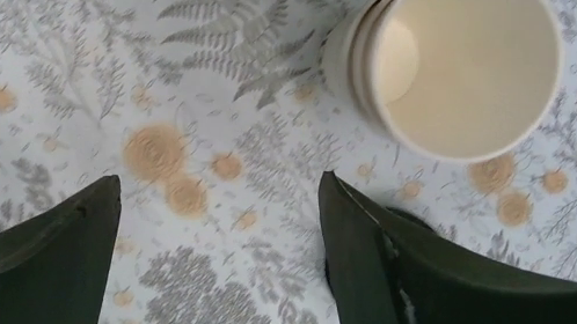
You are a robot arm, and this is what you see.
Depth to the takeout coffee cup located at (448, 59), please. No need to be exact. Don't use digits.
Twenty-six centimetres
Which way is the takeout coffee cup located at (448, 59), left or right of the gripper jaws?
Right
